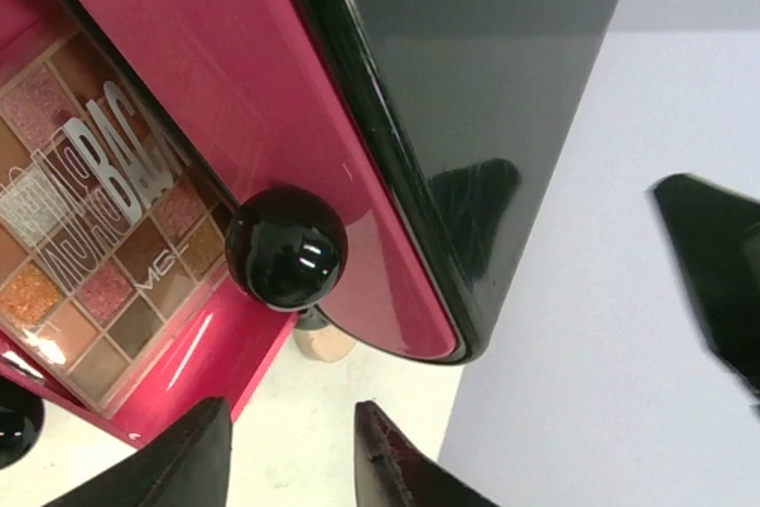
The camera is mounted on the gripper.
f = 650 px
Suppose a robot labels objects in order along a horizontal pass, and the knob seen at [287, 248] gets a later label than the palette seen at [33, 231]. Did it start at the left or right? -> left
After swapping the positions of the knob seen at [287, 248] and the palette seen at [33, 231] in an editor, which side of the palette seen at [33, 231] is the knob seen at [287, 248] on, right or left? -> left
